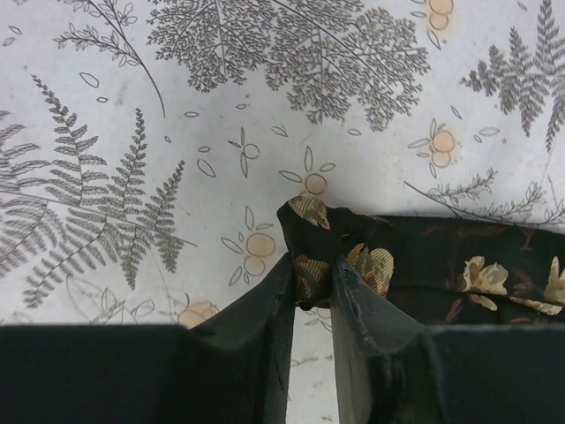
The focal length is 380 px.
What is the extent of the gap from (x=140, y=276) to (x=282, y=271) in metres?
0.08

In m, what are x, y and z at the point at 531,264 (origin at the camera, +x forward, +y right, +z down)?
(0.162, 0.113, 0.024)

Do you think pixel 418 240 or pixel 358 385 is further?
pixel 418 240

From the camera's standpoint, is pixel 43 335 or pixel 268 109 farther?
pixel 268 109

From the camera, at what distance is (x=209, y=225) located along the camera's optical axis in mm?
172

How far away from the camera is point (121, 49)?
165 mm

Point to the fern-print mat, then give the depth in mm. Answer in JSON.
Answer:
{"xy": [203, 106], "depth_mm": 167}

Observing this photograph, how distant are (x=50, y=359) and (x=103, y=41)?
16.4 centimetres

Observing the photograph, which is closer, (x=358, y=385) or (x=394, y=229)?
(x=358, y=385)

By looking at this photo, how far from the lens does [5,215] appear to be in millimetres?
173

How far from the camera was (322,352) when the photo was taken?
0.18m

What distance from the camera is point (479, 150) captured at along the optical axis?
0.17m

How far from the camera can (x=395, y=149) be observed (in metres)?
0.17

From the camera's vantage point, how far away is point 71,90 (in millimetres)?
167

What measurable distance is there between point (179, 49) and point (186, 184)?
0.184ft

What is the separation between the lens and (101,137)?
6.64 inches

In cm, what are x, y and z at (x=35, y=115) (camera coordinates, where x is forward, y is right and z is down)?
(16.8, -10.2, -4.0)

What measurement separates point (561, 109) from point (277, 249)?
0.15 meters

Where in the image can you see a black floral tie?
[485,265]
